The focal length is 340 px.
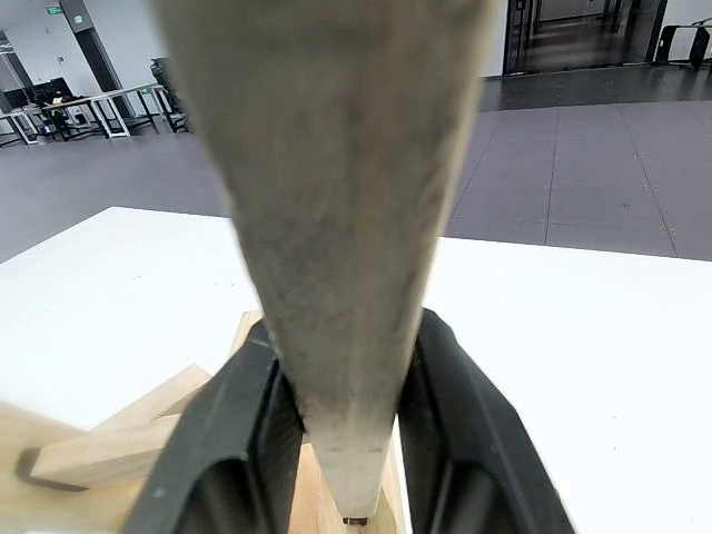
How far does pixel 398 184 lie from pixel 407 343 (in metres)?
0.029

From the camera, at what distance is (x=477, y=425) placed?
5.8cm

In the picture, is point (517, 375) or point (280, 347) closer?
point (280, 347)

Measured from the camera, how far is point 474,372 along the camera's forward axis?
6.7 cm

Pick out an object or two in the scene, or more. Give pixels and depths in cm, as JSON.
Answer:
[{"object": "leg", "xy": [334, 200], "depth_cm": 4.6}]

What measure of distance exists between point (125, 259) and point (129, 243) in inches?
2.46

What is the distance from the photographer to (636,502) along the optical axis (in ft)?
0.620

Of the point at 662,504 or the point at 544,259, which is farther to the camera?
the point at 544,259

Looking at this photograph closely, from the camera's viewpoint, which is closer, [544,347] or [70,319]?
[544,347]

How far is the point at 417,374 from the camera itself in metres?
0.067

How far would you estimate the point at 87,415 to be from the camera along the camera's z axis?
0.304 m

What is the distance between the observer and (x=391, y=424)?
0.077 m

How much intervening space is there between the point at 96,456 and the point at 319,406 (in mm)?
117

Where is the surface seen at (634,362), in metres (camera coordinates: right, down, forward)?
(0.216, 0.059, 0.260)

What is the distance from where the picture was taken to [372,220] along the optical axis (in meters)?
0.047

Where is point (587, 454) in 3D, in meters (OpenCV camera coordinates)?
(0.149, 0.107, 0.215)

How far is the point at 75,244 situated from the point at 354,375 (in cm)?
76.6

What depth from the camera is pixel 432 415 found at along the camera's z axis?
6.0cm
